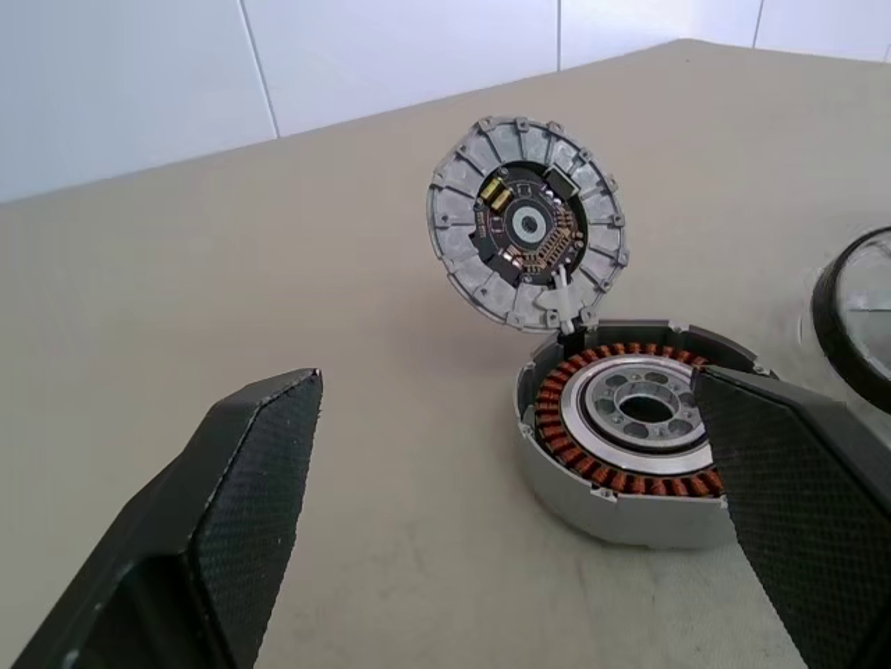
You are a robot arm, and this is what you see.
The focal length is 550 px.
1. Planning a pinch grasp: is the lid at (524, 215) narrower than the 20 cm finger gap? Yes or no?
yes
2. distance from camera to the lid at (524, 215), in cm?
22.4 cm
